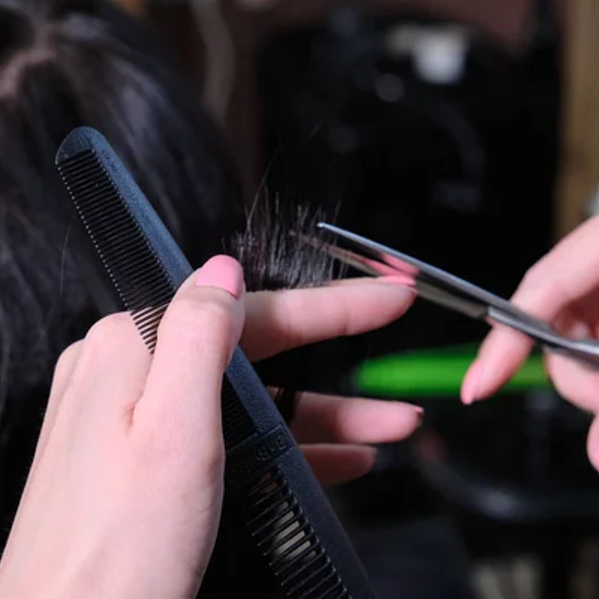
I'm curious how long the scissor blade located at (x=429, y=274) is. Answer in millimeters. Tell me briefly.
Answer: Probably 78 mm.
